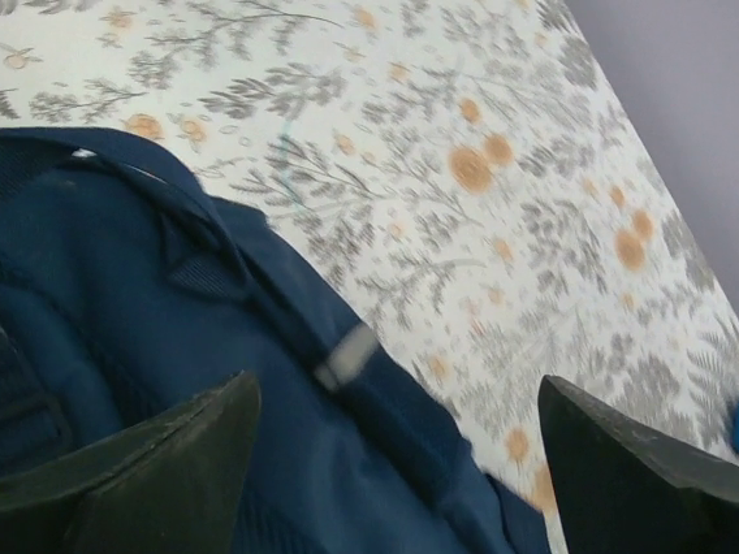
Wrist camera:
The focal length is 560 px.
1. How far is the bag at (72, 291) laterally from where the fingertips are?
left: 11.6 cm
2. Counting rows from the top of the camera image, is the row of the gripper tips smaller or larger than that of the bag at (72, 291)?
larger
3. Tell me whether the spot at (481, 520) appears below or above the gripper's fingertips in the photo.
below
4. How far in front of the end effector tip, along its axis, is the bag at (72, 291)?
5.3 cm
